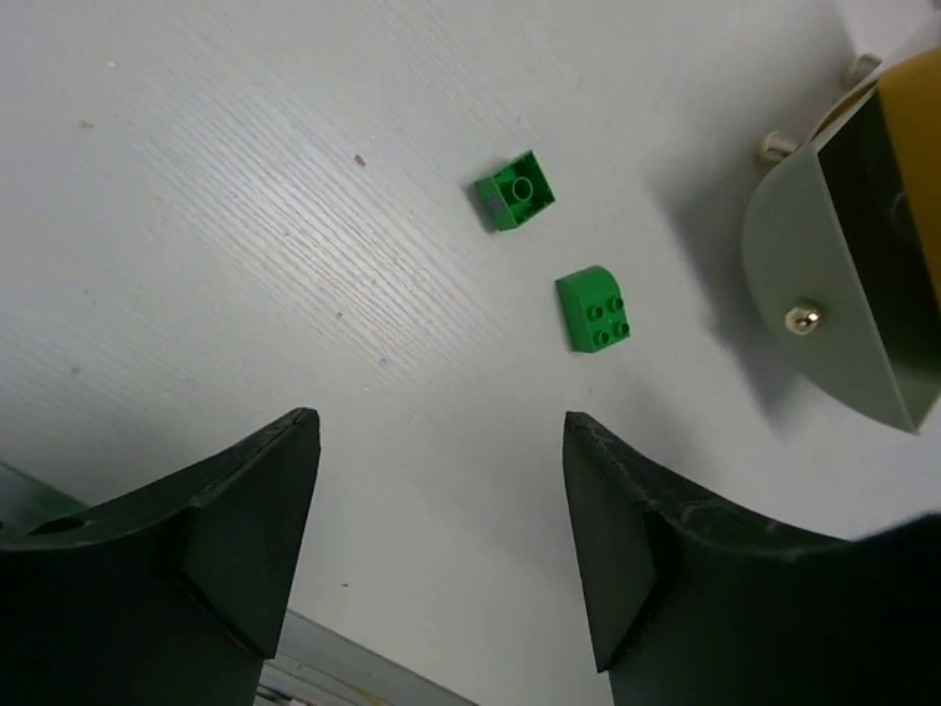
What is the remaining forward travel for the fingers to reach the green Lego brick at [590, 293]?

17.0 cm

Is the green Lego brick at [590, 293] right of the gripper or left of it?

Right

